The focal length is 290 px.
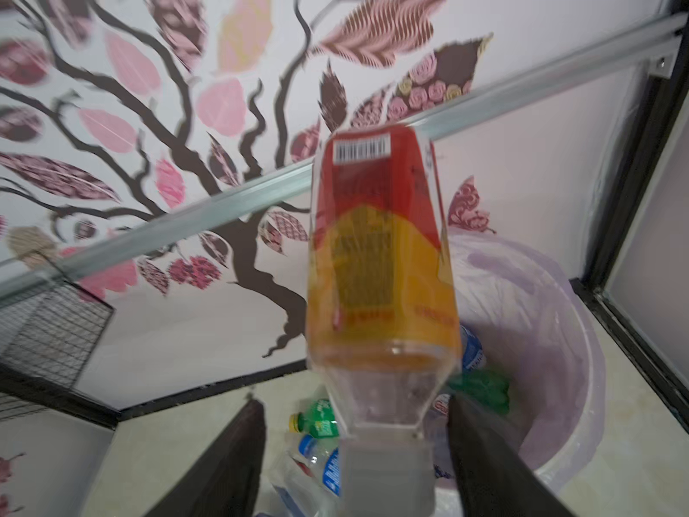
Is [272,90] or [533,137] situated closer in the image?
[272,90]

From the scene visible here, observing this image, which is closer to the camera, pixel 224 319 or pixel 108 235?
pixel 108 235

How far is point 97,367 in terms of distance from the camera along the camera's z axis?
2.247 feet

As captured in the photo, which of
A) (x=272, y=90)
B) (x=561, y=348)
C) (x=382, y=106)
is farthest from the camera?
(x=382, y=106)

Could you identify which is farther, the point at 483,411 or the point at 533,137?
the point at 483,411

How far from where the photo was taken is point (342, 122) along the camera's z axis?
36.7 cm

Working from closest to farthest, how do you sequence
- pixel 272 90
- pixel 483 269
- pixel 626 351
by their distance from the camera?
pixel 272 90 < pixel 483 269 < pixel 626 351

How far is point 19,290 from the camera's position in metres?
0.458

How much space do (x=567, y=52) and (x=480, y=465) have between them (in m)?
0.445

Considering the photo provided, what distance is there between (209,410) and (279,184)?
1.895 feet

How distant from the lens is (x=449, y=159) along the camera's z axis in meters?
0.420

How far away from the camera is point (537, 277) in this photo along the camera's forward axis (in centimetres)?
31.1

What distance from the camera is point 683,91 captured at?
326 millimetres

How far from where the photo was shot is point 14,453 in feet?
2.078

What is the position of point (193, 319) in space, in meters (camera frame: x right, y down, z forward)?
(-0.307, 0.116, 0.611)

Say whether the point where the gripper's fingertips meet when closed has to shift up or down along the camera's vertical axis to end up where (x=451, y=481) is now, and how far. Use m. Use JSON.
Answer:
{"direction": "down", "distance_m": 0.119}

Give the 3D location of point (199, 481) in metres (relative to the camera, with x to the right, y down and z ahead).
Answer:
(-0.031, 0.045, 0.066)

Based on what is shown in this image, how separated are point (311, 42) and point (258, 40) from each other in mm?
55

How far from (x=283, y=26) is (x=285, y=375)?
632mm

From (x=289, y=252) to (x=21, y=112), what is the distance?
354mm

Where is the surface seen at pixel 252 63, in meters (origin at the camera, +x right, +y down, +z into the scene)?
(-0.101, -0.202, 0.314)

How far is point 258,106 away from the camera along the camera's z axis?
1.133 ft

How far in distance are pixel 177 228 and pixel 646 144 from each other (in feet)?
2.151

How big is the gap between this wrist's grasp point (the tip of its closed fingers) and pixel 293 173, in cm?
31.9

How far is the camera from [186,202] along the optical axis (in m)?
0.427

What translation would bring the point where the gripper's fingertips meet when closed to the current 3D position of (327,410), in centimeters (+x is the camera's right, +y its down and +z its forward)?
(-3.2, 21.1, 44.2)

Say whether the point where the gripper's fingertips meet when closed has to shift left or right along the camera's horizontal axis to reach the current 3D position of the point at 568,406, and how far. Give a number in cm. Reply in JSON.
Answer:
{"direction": "right", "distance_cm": 19.3}
